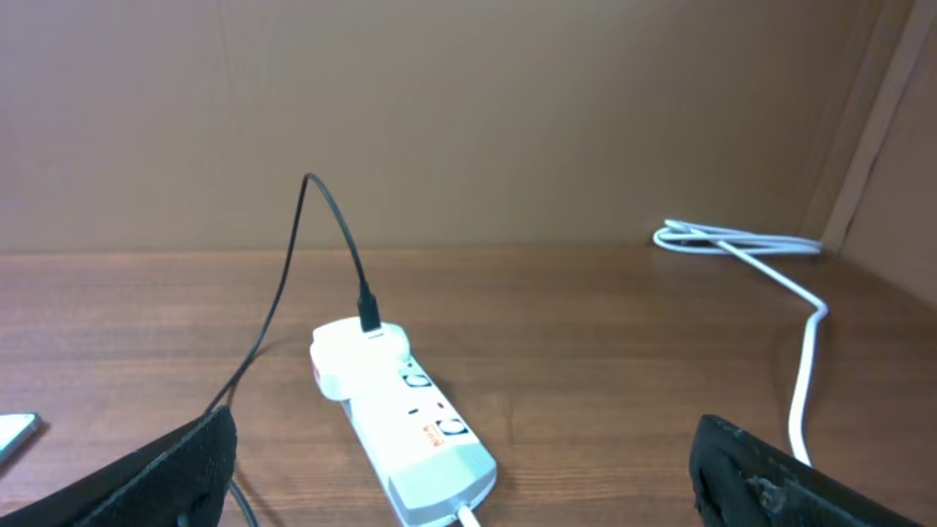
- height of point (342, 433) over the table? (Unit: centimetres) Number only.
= 0.0
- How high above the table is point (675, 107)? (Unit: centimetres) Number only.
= 18.1
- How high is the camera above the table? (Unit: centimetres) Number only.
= 26.0
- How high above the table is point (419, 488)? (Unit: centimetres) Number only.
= 2.4
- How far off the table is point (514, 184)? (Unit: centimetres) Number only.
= 8.4
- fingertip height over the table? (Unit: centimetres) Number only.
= 18.8
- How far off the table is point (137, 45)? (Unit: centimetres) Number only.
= 24.8
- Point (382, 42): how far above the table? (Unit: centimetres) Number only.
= 25.2
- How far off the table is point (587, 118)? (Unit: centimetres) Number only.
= 16.7
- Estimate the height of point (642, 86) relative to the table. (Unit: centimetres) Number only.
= 20.6
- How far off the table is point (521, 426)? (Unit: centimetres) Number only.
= 0.0
